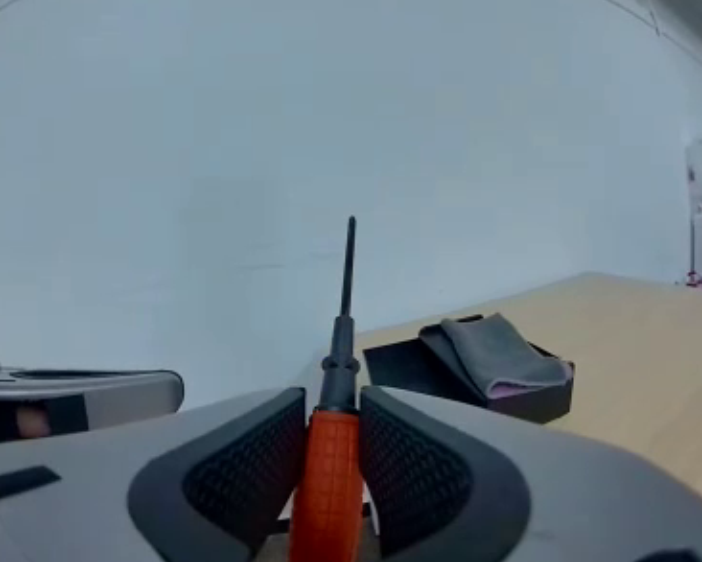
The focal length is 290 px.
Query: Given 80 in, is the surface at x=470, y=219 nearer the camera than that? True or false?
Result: true
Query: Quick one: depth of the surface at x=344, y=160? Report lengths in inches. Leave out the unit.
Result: 28.5
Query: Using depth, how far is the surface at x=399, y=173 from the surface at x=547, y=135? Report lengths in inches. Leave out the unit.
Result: 24.4
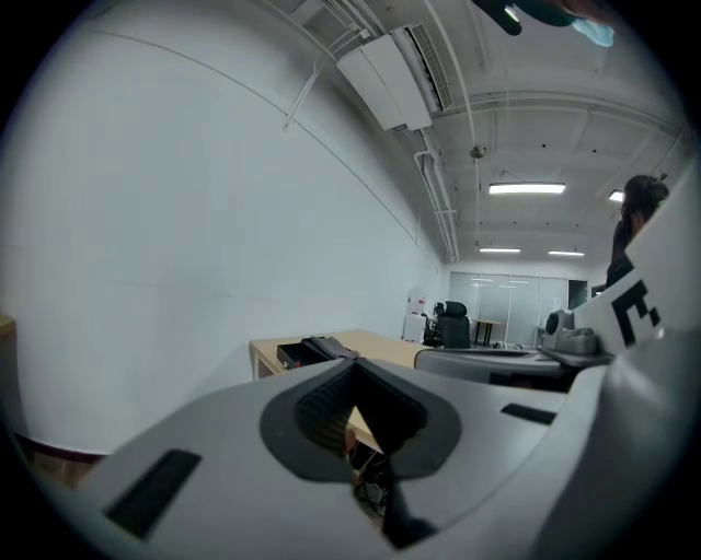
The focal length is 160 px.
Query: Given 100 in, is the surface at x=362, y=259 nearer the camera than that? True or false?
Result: true
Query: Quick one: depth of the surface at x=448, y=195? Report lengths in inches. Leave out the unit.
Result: 86.1
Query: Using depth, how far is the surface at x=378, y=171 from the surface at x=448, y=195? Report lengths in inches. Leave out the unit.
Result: 52.3
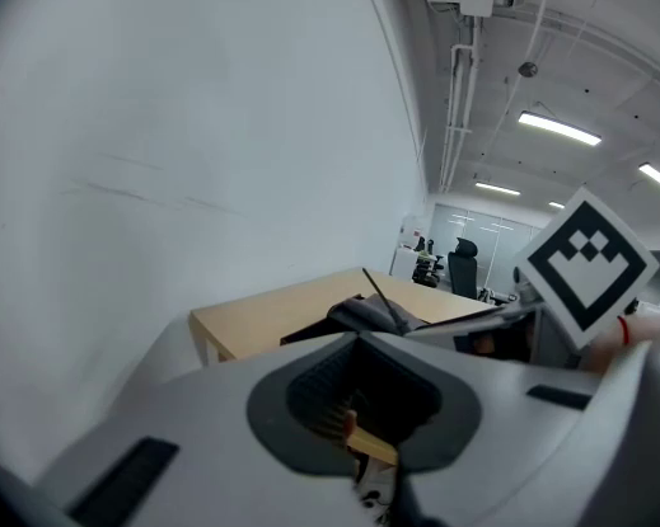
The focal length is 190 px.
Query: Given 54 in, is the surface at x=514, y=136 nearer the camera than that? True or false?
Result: false
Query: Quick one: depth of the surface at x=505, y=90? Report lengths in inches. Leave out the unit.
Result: 52.5
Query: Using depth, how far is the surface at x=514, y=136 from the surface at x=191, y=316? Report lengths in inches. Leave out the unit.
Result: 183.6
